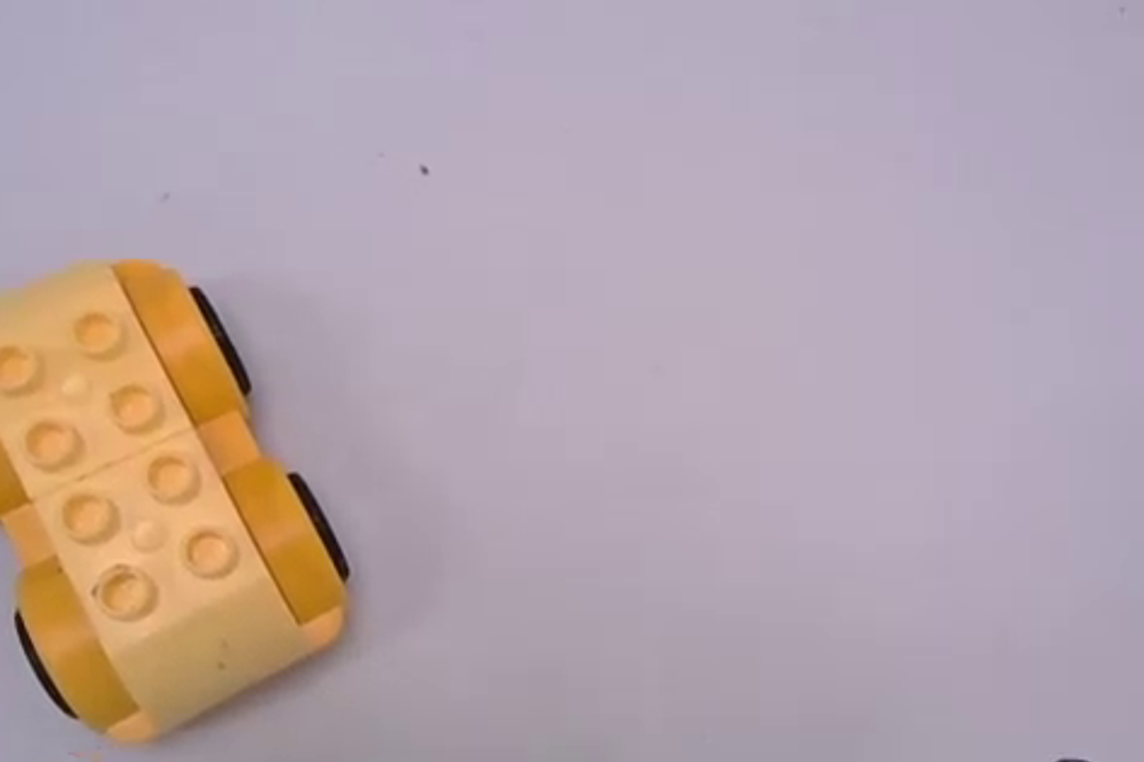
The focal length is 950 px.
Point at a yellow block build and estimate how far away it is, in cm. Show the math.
Pixel: (85, 400)
Endpoints: (18, 291), (233, 694)
Apparent span = √((233 − 18)² + (694 − 291)²) = 457 px
True span ≈ 8.8 cm
Depth = focal length × true span ÷ apparent span = 950 × 8.8 ÷ 457 = 18.3 cm
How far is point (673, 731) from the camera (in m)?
0.225
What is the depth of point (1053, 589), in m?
0.257
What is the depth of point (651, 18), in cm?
27.4
